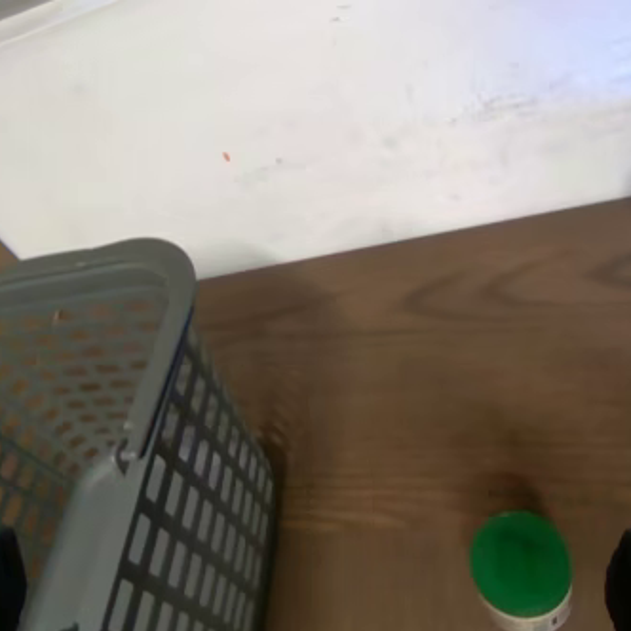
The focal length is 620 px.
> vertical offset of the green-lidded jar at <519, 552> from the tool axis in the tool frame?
Down: 23.7 cm
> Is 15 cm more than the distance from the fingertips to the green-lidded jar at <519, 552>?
No
